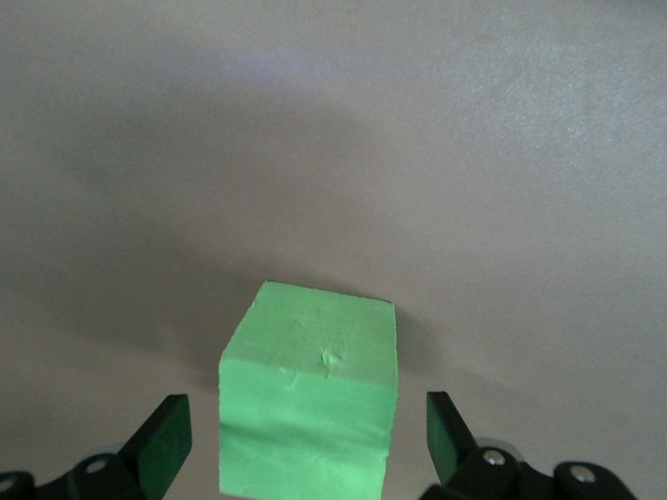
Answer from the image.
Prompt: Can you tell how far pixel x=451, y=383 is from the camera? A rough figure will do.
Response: Estimated at 19 centimeters.

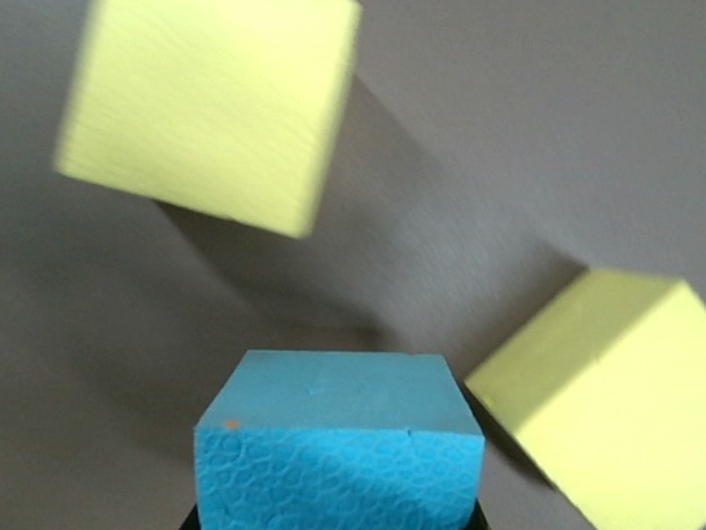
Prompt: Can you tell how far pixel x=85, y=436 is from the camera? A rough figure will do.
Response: Estimated at 21 centimeters.

